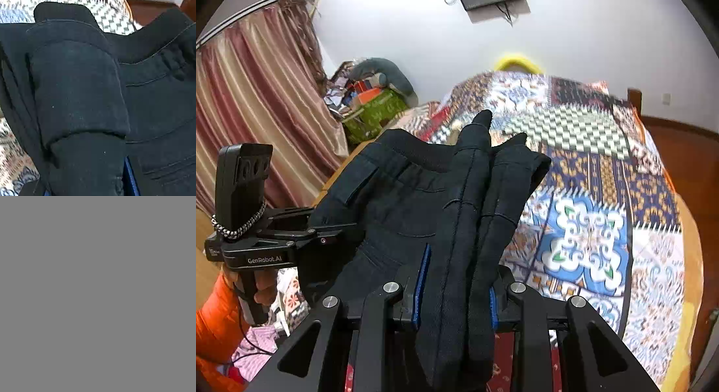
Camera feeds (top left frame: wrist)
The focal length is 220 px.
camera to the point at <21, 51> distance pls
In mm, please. Looks like 124 mm.
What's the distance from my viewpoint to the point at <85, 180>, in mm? About 83 mm from the camera.
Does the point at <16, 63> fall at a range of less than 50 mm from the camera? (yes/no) No
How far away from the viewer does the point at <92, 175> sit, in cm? It's about 8.4 cm away.
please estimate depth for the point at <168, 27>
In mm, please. Looks like 187 mm.
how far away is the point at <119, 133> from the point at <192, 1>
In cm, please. Somewhere around 238.0 cm.
